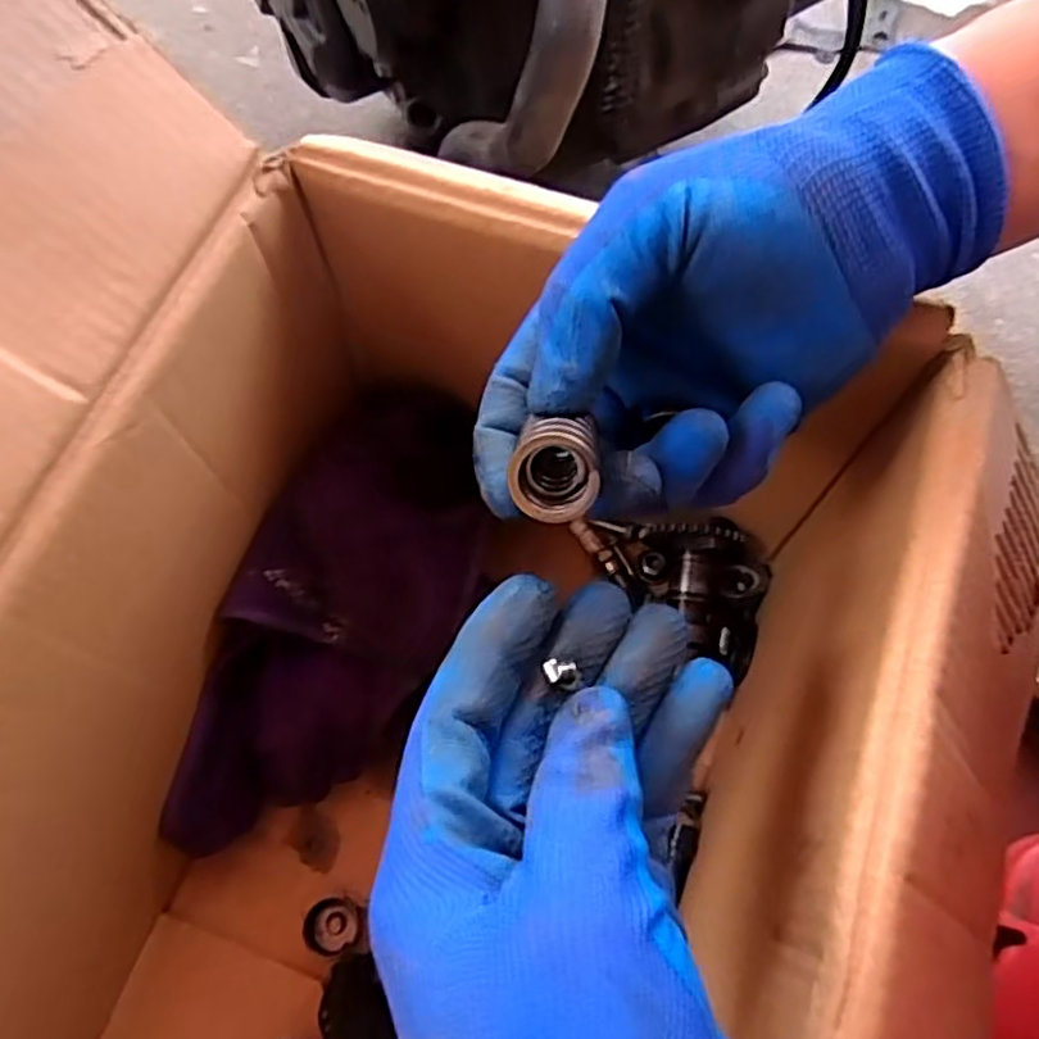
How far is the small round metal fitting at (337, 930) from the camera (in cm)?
39.5
